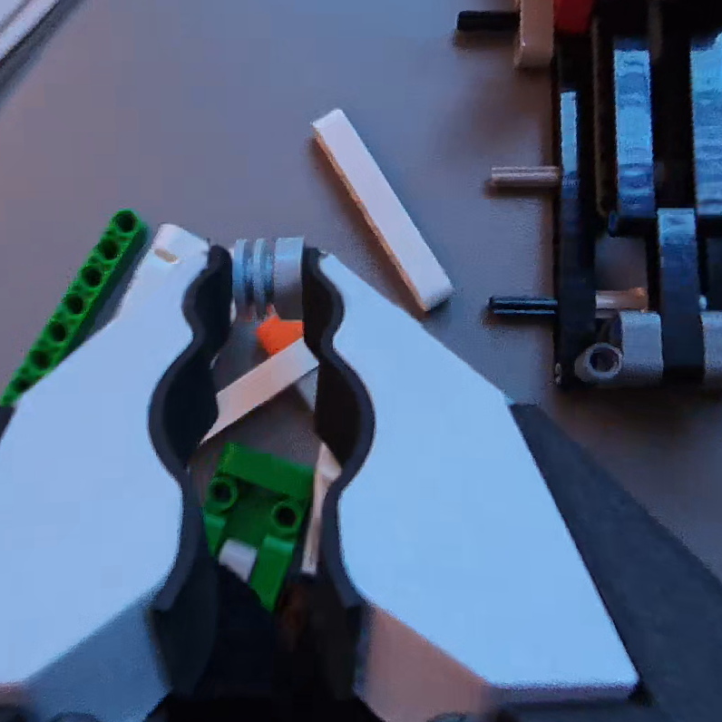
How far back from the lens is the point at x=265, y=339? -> Maybe 17.5 centimeters.
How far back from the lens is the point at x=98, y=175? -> Maybe 18.3 centimeters.
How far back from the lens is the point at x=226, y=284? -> Maybe 12.8 centimeters.
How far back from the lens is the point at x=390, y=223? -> Maybe 17.7 centimeters.
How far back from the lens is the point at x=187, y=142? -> Maybe 18.5 centimeters.
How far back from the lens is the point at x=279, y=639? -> Maybe 16.9 centimeters.
